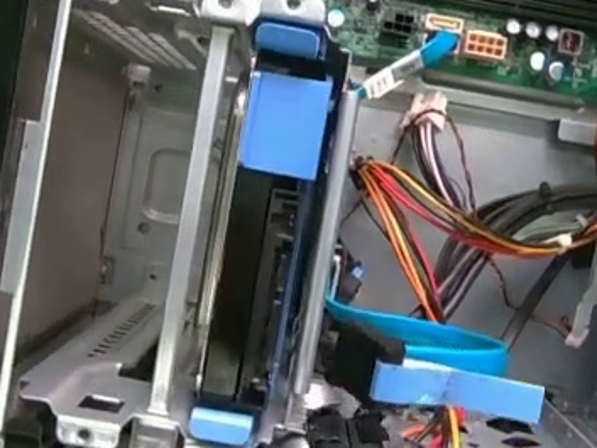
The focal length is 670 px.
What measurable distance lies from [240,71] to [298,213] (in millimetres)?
43

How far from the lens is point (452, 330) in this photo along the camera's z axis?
0.219 metres

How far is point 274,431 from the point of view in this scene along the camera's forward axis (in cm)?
20.0

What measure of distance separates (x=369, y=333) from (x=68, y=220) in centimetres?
17.3

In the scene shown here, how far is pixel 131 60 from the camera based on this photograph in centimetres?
31.0

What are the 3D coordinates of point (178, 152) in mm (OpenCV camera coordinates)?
(-60, -36, 336)

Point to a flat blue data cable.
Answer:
(437, 371)

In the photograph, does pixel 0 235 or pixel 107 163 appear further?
pixel 107 163

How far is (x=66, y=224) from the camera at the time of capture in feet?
0.890

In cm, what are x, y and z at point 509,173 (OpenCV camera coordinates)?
(10.5, -2.5, 33.2)

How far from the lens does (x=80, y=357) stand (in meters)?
0.227

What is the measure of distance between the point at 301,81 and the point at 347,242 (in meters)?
0.169

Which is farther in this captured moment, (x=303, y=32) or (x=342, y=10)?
(x=342, y=10)

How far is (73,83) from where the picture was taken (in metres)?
0.251

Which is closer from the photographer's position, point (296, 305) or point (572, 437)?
point (296, 305)

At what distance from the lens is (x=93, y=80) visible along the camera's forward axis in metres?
0.275

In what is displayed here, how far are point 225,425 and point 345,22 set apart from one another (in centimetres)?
20.5

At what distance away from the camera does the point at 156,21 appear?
0.676 ft
